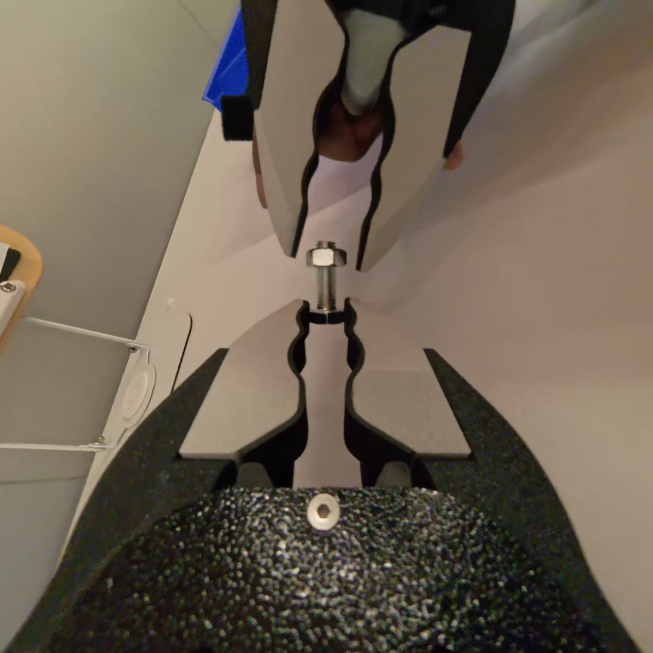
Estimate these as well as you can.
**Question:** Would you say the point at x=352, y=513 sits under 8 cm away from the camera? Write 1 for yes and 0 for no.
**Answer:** 1

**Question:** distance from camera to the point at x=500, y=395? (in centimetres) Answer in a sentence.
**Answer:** The camera depth at the point at x=500, y=395 is 13.0 cm.

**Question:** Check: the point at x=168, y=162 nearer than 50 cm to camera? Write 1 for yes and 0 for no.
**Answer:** 0

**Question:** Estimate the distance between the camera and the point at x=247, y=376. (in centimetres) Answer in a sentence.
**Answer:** The estimated depth of the point at x=247, y=376 from the camera is 8.5 cm.

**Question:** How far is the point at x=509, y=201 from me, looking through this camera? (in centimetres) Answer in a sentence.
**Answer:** In this image, the depth of the point at x=509, y=201 is roughly 15.9 cm.

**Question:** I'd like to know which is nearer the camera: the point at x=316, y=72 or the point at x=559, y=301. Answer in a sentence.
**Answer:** For the point at x=316, y=72 versus the point at x=559, y=301, closer to the camera is the point at x=316, y=72.

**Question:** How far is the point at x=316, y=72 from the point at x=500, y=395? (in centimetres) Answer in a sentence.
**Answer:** The distance of the point at x=316, y=72 from the point at x=500, y=395 is about 15.5 cm.

